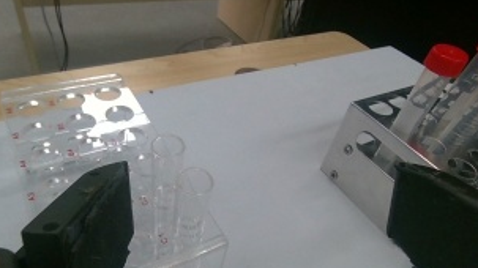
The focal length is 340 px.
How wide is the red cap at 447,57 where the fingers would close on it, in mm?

21 mm

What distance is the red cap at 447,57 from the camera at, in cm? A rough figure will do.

20 cm

